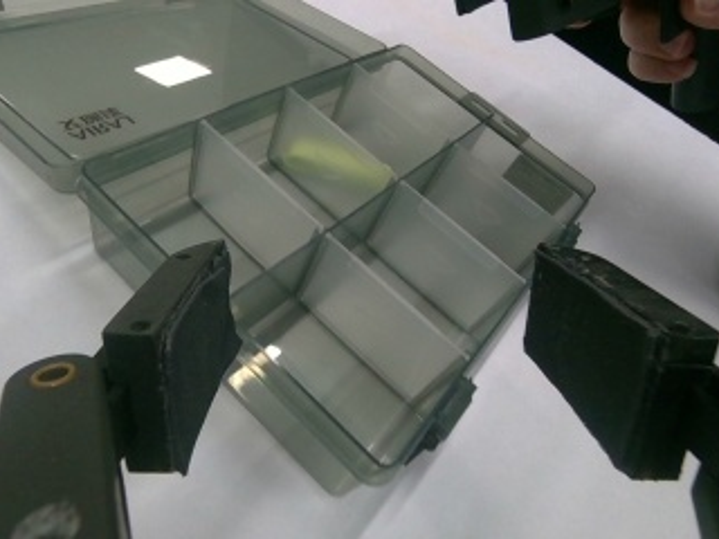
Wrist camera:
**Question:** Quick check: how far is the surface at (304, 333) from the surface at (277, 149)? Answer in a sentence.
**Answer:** Between the surface at (304, 333) and the surface at (277, 149), the distance is 9.4 cm.

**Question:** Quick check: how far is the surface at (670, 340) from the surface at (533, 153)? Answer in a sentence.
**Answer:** Between the surface at (670, 340) and the surface at (533, 153), the distance is 21.7 cm.

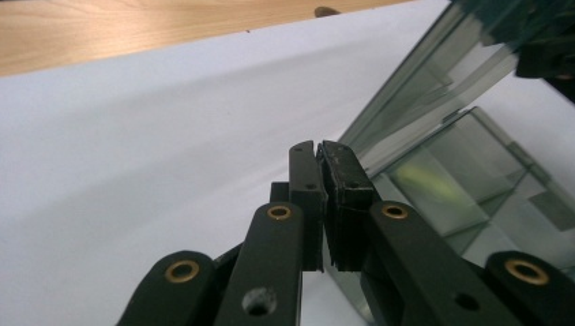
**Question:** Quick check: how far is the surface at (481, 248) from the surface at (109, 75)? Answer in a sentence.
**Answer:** Between the surface at (481, 248) and the surface at (109, 75), the distance is 28.2 cm.

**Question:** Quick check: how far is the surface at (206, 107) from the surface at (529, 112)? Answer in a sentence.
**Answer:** Between the surface at (206, 107) and the surface at (529, 112), the distance is 39.4 cm.

